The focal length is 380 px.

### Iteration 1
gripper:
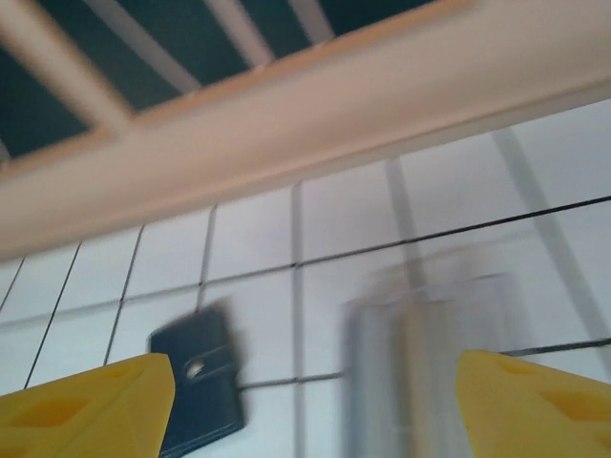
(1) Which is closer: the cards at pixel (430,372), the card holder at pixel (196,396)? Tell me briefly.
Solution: The cards.
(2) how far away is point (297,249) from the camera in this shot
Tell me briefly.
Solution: Estimated at 35.0 cm.

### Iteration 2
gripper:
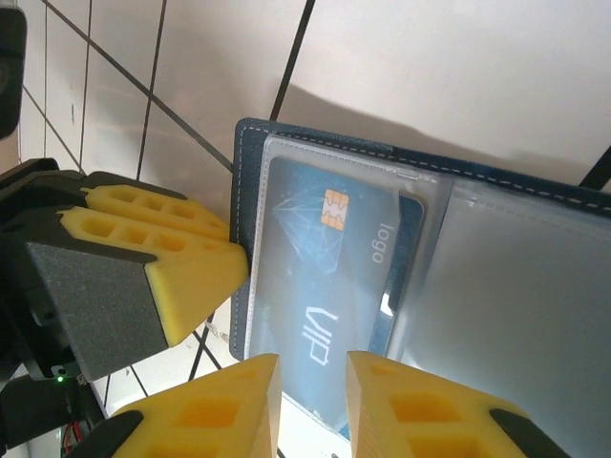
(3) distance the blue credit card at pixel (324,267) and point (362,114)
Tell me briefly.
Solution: Roughly 4.9 cm.
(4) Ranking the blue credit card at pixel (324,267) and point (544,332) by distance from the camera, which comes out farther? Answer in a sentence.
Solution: The blue credit card at pixel (324,267) is further away.
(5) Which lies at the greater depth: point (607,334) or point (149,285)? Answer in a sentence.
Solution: The more distant is point (149,285).
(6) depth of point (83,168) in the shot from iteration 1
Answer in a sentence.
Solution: I'd say 41.8 cm.

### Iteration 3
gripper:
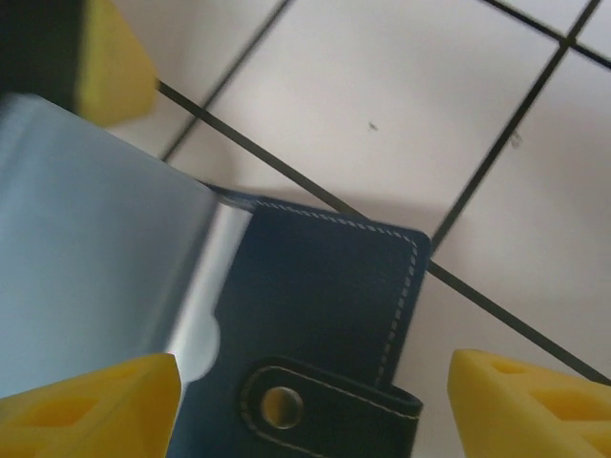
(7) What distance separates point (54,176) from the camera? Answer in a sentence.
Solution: I'd say 8.7 cm.
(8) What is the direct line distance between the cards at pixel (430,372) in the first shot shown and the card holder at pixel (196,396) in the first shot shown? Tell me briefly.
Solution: About 18.4 cm apart.
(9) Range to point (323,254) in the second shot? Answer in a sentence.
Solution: It's 11.8 cm away.
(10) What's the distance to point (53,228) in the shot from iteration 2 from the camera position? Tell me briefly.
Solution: 11.8 cm.
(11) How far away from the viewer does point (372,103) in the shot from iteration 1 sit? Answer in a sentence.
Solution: I'd estimate 35.3 cm.
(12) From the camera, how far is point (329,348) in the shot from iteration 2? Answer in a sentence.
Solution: Its depth is about 12.3 cm.
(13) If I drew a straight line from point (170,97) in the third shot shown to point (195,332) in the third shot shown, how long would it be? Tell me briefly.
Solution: Approximately 9.0 cm.
